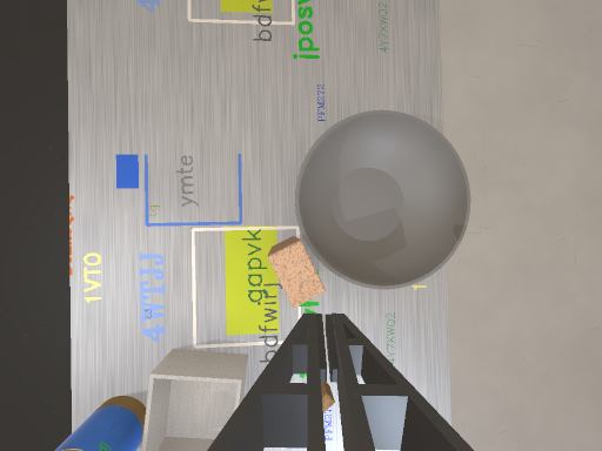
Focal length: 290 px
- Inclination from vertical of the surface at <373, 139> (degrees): 46
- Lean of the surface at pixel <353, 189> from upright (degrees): 90
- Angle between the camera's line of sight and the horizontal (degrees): 86
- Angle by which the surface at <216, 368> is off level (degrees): 90
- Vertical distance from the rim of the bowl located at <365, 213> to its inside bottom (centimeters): 4.5
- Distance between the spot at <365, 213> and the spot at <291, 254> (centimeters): 13.1
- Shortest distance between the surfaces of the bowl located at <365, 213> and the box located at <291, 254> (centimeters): 0.5
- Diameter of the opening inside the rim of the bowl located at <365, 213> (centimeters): 14.2
